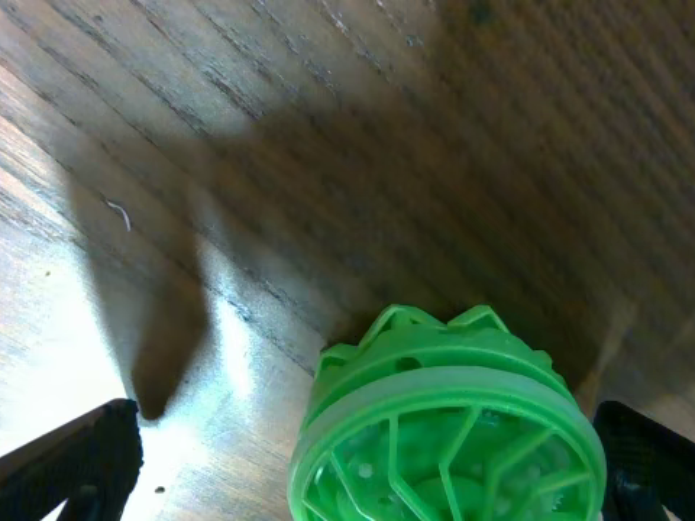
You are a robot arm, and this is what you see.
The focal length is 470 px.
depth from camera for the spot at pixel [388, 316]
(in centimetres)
8.5 centimetres.

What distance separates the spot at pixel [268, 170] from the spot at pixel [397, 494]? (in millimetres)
About 54 millimetres, straight-line.

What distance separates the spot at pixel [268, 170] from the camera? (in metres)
Looks like 0.075 metres.

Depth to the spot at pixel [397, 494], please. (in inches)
2.8 inches from the camera.

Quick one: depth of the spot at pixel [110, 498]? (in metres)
I'd estimate 0.089 metres.

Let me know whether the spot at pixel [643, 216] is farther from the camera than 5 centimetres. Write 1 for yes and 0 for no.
1

